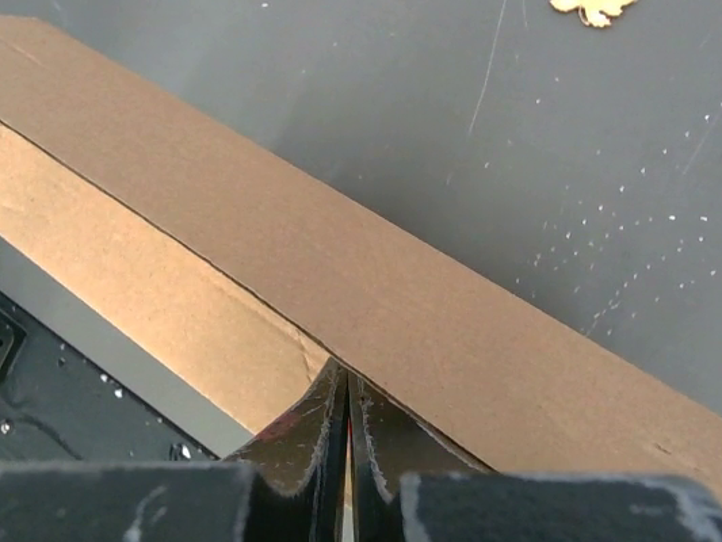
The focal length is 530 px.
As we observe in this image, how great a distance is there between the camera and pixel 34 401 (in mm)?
393

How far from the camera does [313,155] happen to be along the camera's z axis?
0.356 meters

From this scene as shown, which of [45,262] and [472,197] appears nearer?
[45,262]

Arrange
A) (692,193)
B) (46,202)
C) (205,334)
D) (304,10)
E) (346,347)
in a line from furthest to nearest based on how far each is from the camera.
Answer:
(304,10) → (692,193) → (46,202) → (205,334) → (346,347)

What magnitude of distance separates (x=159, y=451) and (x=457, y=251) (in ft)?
0.800

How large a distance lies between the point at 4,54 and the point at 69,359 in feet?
0.918

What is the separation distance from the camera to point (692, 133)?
0.969 feet

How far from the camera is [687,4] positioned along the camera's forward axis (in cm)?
30.3

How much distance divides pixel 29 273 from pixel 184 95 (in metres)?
0.185

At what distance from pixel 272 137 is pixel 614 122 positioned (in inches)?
8.44

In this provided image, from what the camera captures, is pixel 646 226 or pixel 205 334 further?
pixel 646 226

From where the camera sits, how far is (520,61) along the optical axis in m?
0.325

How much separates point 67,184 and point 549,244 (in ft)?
0.810

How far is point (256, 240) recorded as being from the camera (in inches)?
5.49

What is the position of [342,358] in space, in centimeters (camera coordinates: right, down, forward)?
(-0.4, 1.9, 11.5)

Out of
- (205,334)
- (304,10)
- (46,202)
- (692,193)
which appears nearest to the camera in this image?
(205,334)

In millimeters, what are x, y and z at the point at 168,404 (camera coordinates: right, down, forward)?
(-134, 93, 366)

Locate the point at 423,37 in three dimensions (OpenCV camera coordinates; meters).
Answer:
(0.040, -0.149, 0.344)

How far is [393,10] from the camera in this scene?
351 mm

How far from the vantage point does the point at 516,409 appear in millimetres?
121

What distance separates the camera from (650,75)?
11.98 inches

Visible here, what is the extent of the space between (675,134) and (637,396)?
0.221 m

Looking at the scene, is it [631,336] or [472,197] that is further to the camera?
[472,197]
